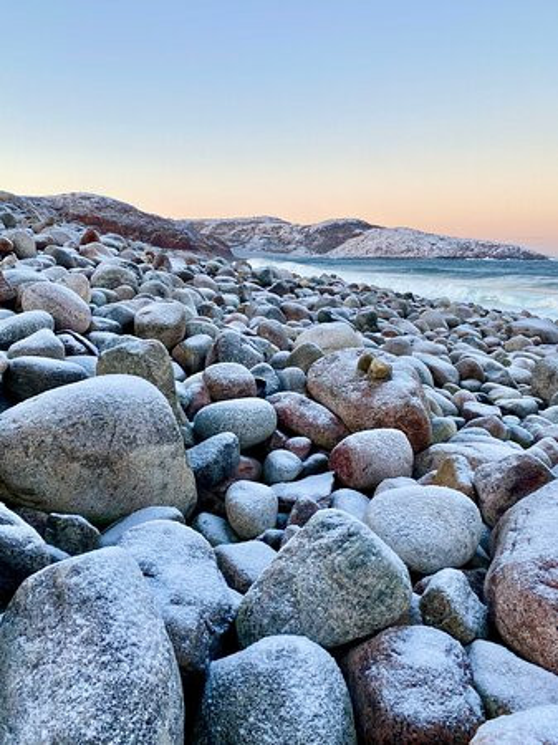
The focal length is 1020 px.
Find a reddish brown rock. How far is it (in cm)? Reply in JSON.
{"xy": [371, 396], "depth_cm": 458.7}
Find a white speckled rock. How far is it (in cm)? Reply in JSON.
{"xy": [428, 525], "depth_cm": 335.8}
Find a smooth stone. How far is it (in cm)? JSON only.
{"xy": [327, 585], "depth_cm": 286.9}
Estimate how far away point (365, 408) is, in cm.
454.6
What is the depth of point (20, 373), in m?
4.030
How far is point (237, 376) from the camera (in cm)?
456.7
